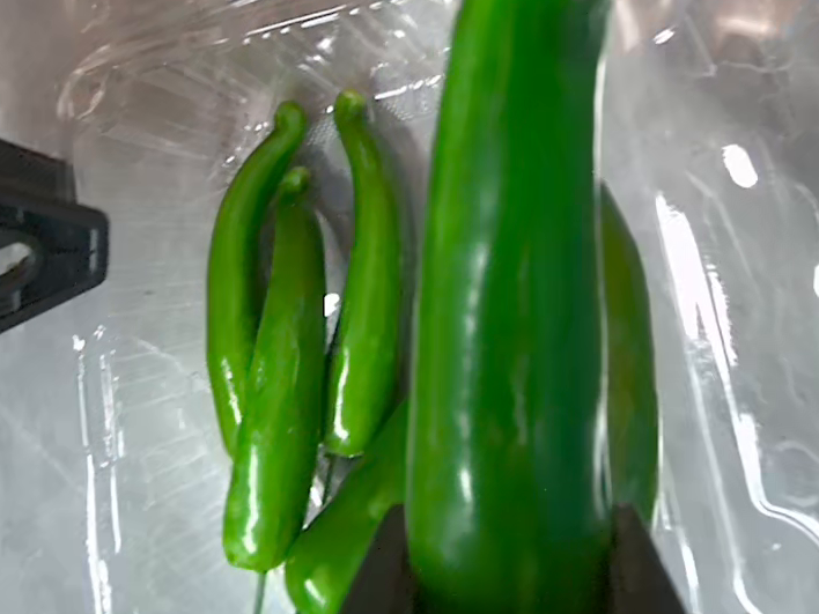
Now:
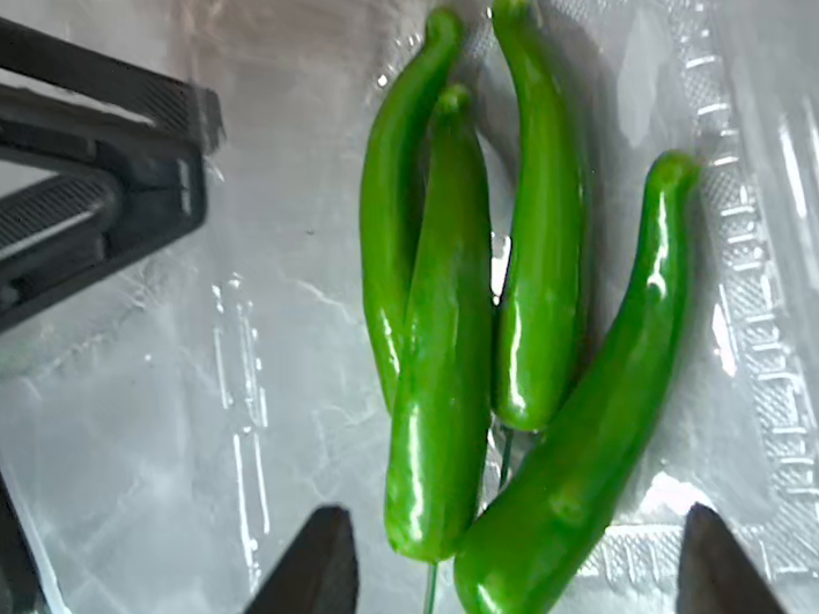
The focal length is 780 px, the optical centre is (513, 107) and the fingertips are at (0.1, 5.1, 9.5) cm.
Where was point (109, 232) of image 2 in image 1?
[26, 287]
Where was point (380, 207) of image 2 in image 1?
[226, 269]
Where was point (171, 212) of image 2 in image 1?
[79, 271]
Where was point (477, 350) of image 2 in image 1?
[312, 388]
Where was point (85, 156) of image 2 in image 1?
[14, 223]
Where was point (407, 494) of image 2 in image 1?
[245, 515]
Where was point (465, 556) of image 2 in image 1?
[295, 561]
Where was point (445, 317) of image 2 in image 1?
[288, 359]
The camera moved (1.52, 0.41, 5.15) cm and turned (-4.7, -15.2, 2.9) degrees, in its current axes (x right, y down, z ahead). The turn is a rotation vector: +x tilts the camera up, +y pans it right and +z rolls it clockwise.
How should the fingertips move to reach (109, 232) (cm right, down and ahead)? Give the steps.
Match in image 1: (26, 287)
Lens distortion: small
Without the rotation = (26, 287) rotated by (4.7, 15.2, -2.9) degrees = (289, 221)
Parallax in x = 289 − 109 = 180 px
Pixels from centre = 289 − 513 = -224 px
Depth = (focal length × move right − pixels from centre × move ahead) / parallax = (780 × 1.52 − (-224) × 5.15) / 180 = (1185.6 − (-1153.6)) / 180 = 2339.2 / 180 = 13.0 cm
Right of the camera ≈ -6.7 cm
Down from the camera ≈ 1.9 cm
From the fingertips = (right, down, depth) − fingertips = (-6.7, 1.9, 13.0) − (0.1, 5.1, 9.5) = (-6.8, -3.2, 3.5) cm
Is that point where the fingertips would close? no
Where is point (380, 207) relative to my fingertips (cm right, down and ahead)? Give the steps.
Match in image 1: (226, 269)
Lens distortion: small
Without the rotation = (226, 269) rotated by (4.7, 15.2, -2.9) degrees = (453, 204)
Parallax in x = 453 − 380 = 73 px
Pixels from centre = 453 − 513 = -60 px
Depth = (focal length × move right − pixels from centre × move ahead) / parallax = (780 × 1.52 − (-60) × 5.15) / 73 = (1185.6 − (-309)) / 73 = 1494.6 / 73 = 20.5 cm
Right of the camera ≈ -3.5 cm
Down from the camera ≈ 2.4 cm
From the fingertips = (right, down, depth) − fingertips = (-3.5, 2.4, 20.5) − (0.1, 5.1, 9.5) = (-3.6, -2.7, 11.0) cm
Is that point where the fingertips would close? no
